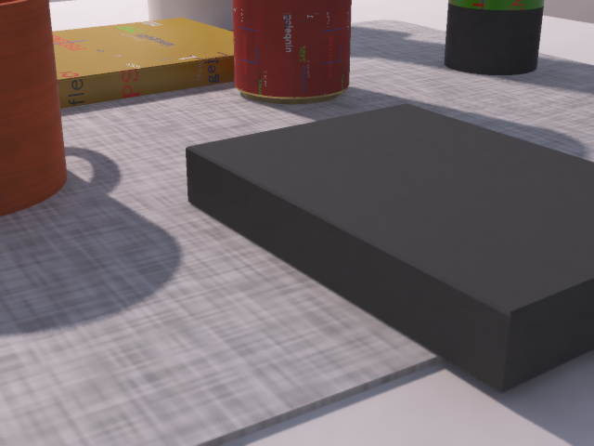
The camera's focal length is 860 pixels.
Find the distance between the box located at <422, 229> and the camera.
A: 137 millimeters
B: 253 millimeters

B: 253 millimeters

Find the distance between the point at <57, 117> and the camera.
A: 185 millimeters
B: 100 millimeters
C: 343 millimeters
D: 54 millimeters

C: 343 millimeters

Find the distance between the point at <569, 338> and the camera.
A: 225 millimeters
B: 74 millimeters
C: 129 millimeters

A: 225 millimeters

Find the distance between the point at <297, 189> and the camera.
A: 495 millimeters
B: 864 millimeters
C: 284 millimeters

C: 284 millimeters

